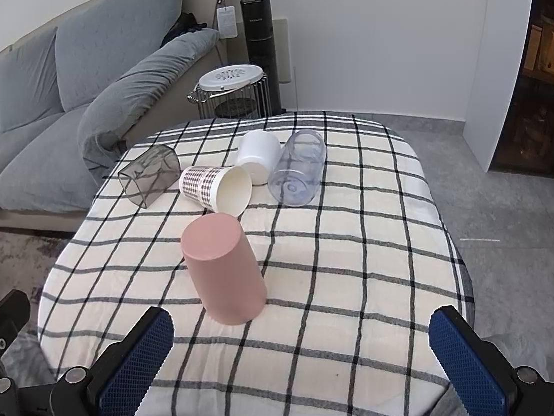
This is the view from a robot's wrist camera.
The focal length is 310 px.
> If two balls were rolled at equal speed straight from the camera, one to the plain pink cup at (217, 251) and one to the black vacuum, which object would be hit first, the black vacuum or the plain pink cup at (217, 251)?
The plain pink cup.
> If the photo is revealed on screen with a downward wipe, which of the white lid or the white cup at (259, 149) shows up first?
The white lid.
